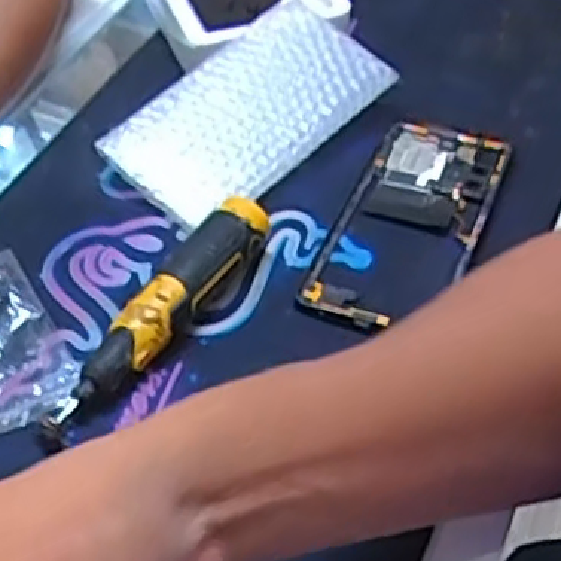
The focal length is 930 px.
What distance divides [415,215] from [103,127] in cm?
19.9

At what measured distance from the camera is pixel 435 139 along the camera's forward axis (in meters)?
0.558

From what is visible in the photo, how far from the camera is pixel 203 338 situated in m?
0.462

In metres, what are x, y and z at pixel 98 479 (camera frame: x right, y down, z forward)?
(-0.049, 0.054, 0.247)

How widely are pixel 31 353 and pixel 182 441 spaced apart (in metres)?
0.200

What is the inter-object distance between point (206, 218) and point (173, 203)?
0.072 feet

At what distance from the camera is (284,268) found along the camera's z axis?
0.494 metres

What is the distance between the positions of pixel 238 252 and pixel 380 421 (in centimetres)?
18.3

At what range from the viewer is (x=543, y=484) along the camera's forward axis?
34.8 cm

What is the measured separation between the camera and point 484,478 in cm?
33.1

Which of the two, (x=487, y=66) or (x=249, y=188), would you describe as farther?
(x=487, y=66)

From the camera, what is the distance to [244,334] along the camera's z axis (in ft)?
1.526

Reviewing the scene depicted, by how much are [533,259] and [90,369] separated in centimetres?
19.6

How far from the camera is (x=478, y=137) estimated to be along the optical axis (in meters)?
0.557

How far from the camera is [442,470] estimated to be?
31.8 centimetres

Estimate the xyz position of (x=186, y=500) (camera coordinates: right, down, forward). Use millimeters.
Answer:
(-27, 64, 265)

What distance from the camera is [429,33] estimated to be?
2.127 feet

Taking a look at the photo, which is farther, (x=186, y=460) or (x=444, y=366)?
(x=444, y=366)

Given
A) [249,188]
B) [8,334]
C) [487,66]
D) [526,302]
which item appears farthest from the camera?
[487,66]

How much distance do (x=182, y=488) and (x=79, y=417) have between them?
0.556 ft

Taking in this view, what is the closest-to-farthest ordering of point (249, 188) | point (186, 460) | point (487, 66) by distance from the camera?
point (186, 460) → point (249, 188) → point (487, 66)

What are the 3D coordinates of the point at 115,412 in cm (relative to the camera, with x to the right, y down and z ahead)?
(-7.7, 6.2, 42.6)

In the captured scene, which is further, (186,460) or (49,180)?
(49,180)
